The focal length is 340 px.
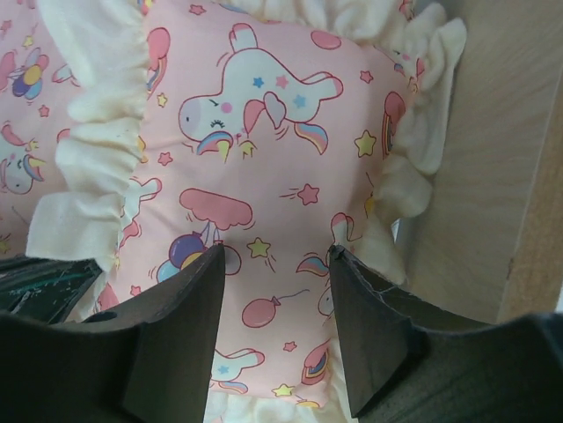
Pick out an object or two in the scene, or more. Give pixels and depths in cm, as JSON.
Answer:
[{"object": "pillow", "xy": [273, 132], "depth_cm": 14.7}]

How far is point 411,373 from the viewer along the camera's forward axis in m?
0.06

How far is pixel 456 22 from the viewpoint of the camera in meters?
0.16

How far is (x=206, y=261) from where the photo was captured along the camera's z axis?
121 mm

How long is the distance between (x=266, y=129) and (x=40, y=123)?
13.2 centimetres

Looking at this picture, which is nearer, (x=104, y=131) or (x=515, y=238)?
(x=515, y=238)

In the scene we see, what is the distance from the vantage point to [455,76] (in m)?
0.16

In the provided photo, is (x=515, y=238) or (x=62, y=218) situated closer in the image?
(x=515, y=238)

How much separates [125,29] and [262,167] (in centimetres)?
9.5

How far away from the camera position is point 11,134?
19.6cm

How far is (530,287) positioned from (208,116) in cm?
13.0

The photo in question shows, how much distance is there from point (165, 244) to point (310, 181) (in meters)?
0.07

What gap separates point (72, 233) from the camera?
167 millimetres

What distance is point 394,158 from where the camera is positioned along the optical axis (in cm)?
16.5

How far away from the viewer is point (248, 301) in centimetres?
15.9

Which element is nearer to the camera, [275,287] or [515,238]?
[515,238]

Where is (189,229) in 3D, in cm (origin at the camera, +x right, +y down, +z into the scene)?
(-4.0, 0.7, 15.1)

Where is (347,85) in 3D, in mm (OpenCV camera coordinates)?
(28, -55, 148)
